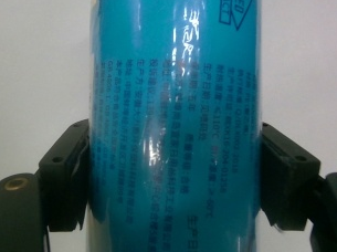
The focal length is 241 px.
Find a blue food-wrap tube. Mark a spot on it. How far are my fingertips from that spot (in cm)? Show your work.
Where the fingertips would meet: at (165, 135), depth ~ 11.4 cm
Blue food-wrap tube: at (175, 97), depth ~ 6.2 cm
Forward = object depth - fingertip depth = 6.2 - 11.4 = -5.2 cm
Right of the fingertips ~ -0.2 cm
Down from the fingertips ~ -1.3 cm
Total distance = sqrt(forward**2 + right**2 + down**2) = sqrt((-5.2)**2 + (-0.2)**2 + (-1.3)**2) = 5.4 cm
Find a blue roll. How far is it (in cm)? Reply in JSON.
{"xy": [175, 119], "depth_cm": 6.2}
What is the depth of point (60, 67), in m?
0.232
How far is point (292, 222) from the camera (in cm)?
7.2
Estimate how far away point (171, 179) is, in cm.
6.2
